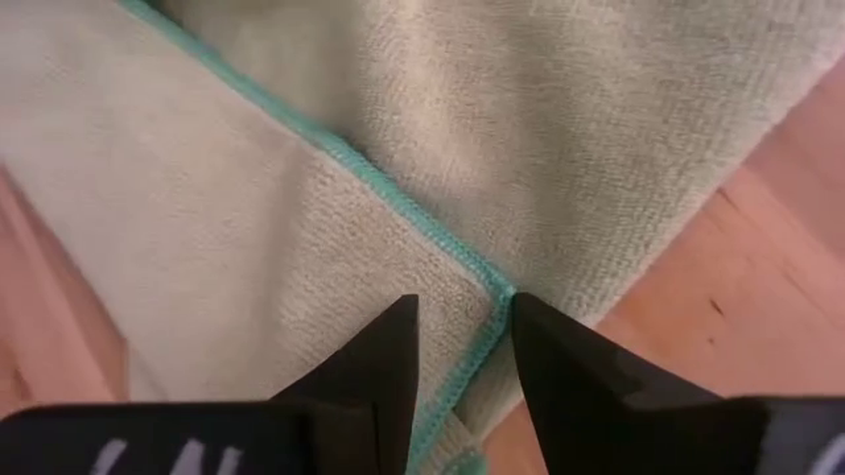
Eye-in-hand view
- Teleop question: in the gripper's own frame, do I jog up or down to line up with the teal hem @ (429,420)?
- Move the gripper down.
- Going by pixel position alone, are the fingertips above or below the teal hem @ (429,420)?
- The fingertips appear above the teal hem @ (429,420) in the image.
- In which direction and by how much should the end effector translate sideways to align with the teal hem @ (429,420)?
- Should be 1.0 centimetres left.
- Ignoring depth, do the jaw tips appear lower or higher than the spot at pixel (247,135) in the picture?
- The jaw tips are lower in the picture.
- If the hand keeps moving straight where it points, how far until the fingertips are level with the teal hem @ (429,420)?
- It's 0.6 centimetres.
